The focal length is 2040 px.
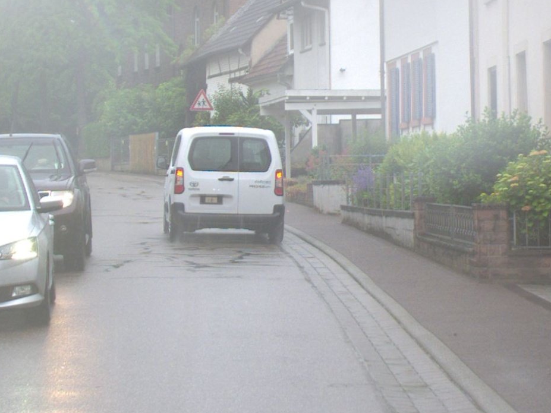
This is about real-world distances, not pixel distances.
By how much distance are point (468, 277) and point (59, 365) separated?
891 cm

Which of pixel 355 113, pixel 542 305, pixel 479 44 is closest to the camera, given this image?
pixel 542 305

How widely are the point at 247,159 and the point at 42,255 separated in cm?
1396

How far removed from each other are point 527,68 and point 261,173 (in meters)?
5.20

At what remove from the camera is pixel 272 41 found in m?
76.2

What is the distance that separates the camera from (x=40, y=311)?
1668 centimetres

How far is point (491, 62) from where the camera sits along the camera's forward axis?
122ft

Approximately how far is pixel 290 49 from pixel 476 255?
52405mm

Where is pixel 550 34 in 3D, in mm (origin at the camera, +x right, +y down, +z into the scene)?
(4158, -2578, 30761)

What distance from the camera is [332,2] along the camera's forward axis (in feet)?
206

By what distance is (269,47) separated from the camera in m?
76.2

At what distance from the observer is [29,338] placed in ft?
52.6

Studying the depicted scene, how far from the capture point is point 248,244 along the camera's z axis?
3068cm

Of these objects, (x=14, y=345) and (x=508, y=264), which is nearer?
(x=14, y=345)

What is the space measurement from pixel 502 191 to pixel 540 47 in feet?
20.4

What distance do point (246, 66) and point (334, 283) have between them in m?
57.8

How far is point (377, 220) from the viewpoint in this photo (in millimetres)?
34498

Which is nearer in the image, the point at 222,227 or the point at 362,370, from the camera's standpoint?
the point at 362,370

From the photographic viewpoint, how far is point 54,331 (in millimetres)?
16787

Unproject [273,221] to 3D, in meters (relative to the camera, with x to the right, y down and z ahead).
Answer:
(-0.04, 0.24, 30.70)

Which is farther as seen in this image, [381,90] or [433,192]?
[381,90]

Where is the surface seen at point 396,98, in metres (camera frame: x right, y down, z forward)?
(3.14, -2.77, 52.69)

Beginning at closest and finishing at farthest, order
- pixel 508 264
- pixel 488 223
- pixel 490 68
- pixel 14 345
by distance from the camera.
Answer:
1. pixel 14 345
2. pixel 508 264
3. pixel 488 223
4. pixel 490 68
